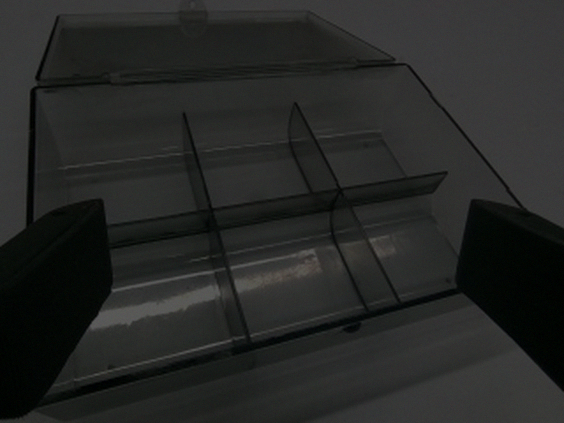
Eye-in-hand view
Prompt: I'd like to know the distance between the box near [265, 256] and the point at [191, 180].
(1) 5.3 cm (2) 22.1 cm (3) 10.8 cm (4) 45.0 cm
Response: 1

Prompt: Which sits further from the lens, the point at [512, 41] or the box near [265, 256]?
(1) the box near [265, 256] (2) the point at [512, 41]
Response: 2

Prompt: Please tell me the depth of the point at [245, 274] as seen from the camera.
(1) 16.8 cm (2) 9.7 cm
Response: 1

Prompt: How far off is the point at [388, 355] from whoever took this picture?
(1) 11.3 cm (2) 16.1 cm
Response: 2

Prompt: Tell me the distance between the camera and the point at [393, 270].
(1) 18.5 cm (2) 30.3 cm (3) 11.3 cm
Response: 1

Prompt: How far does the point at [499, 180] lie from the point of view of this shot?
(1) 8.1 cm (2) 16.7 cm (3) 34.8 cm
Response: 2

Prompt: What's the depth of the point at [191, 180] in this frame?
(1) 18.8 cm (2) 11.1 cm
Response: 1

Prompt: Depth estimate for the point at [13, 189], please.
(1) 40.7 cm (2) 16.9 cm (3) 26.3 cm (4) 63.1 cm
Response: 2

